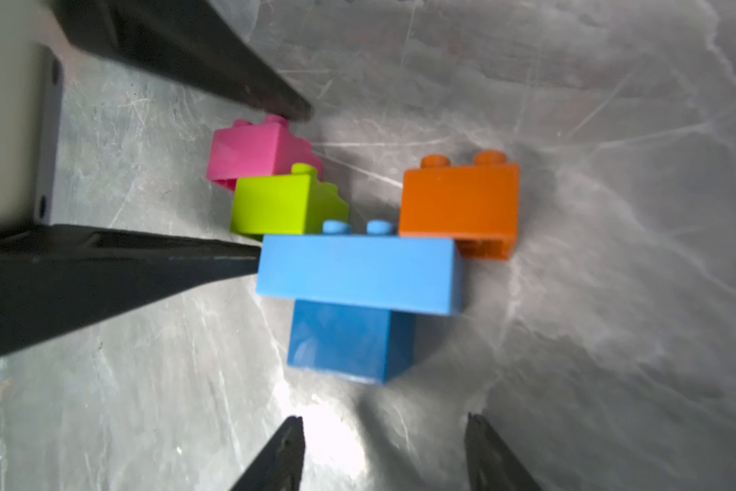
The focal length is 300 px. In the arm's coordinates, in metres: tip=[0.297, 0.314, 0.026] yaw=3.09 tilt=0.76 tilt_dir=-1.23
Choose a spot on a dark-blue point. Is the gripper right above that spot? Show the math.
Dark-blue point: pixel (346, 339)
Spot straight below the gripper: (390, 421)
Gap right in the picture: about -0.003 m
Gap up in the picture: about 0.027 m
Picture right, in the arm's axes = (cos(yaw), sin(yaw)) = (cos(3.09), sin(3.09)) = (-0.999, 0.052)
Picture up, in the arm's axes = (-sin(yaw), cos(yaw)) = (-0.052, -0.999)
Move = gap right * picture right + gap up * picture up = -0.003 * (-0.999, 0.052) + 0.027 * (-0.052, -0.999) = (0.002, -0.027) m
New position = tip + move = (0.297, 0.314) + (0.002, -0.027) = (0.299, 0.287) m
Distance to move = sqrt(0.002^2 + (-0.027)^2) = 0.027 m
Lined up (within 0.02 m)? 0.027 >= 0.02, so no
